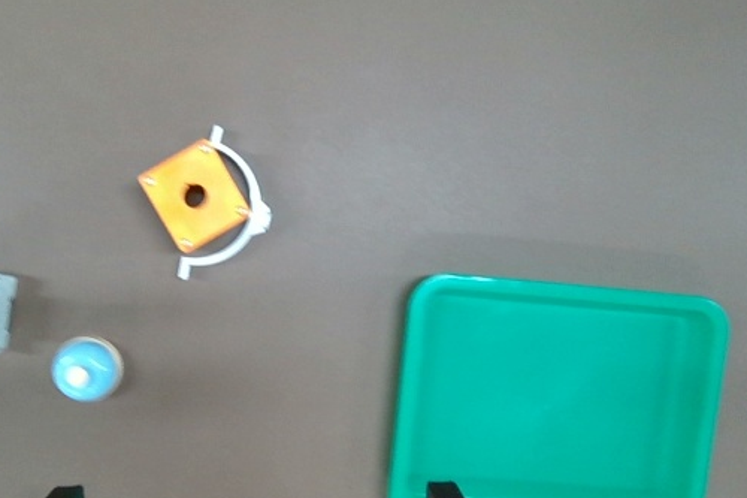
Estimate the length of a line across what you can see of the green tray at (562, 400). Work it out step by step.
Real size ≈ 32.8 cm
Edges: (399, 397), (714, 426)
Apparent size = sqrt((714 - 399)^2 + (426 - 397)^2) = 316 px
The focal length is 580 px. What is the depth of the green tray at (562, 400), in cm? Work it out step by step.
Depth = focal length * real size / apparent size = 580 * 32.8 / 316 = 60.2 cm
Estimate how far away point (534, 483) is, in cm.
61.5
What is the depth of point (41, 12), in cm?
55.7
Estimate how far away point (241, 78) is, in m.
0.569
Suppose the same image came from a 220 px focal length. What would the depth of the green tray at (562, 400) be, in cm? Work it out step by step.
Depth = focal length * real size / apparent size = 220 * 32.8 / 316 = 22.8 cm
